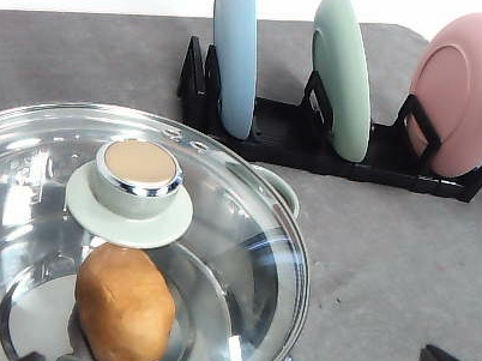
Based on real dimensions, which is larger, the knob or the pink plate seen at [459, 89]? pink plate
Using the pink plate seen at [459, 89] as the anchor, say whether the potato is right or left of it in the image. left
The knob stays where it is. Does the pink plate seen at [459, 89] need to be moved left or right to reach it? left
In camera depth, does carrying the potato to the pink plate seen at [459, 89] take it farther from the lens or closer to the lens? farther
